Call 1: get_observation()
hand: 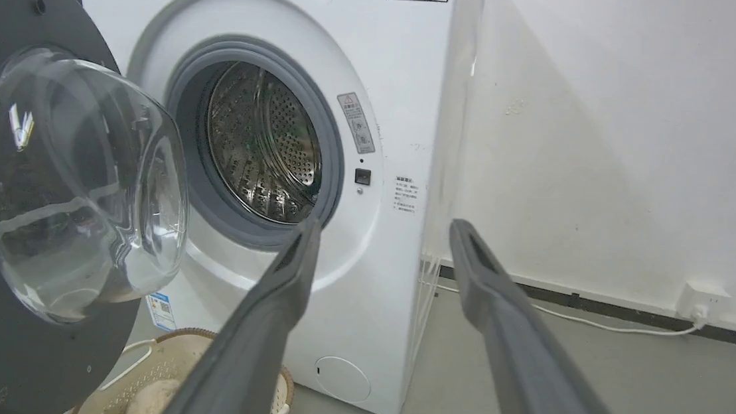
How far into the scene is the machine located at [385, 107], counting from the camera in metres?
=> Roughly 0.392 m from the viewpoint.
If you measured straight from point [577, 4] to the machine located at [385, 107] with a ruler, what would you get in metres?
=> roughly 0.627 m
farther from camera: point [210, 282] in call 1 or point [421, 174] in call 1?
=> Point [210, 282] in call 1 is further away.
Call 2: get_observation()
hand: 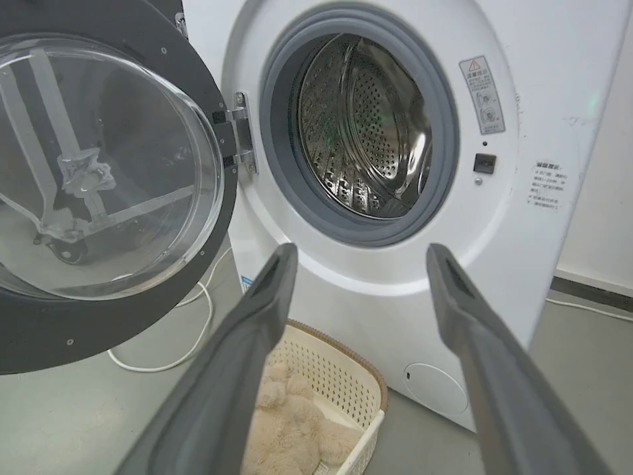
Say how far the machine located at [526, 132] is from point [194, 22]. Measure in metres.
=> roughly 0.527 m
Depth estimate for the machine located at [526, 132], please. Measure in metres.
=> 0.293 m or so.
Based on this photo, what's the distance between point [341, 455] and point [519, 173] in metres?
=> Roughly 0.477 m in a straight line.
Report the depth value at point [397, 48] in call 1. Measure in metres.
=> Approximately 0.365 m.
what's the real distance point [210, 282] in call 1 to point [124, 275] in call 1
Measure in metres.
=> Around 0.293 m.
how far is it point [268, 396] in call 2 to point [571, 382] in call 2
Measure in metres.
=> Approximately 0.599 m.
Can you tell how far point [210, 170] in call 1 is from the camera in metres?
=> Roughly 0.628 m from the viewpoint.
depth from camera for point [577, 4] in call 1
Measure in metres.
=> Somewhere near 0.692 m.
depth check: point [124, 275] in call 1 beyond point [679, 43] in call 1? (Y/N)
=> N
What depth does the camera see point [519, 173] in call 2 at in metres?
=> 0.311 m or so.
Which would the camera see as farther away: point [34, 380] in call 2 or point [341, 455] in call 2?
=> Point [34, 380] in call 2 is farther.
